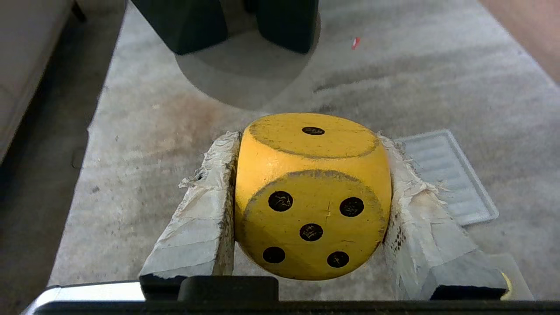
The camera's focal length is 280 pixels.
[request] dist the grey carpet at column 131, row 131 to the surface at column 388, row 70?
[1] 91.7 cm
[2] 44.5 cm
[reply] [1]
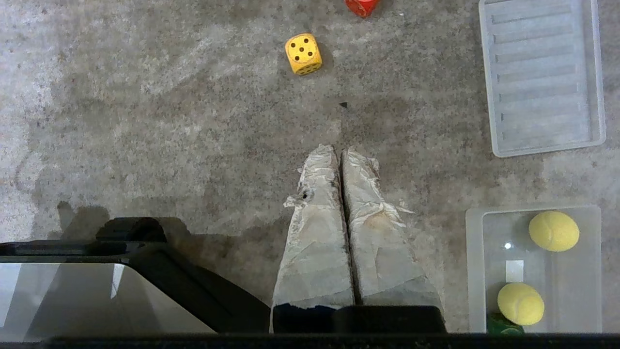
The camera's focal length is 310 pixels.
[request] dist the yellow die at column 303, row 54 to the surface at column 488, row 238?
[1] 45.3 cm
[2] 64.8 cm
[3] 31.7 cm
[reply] [1]
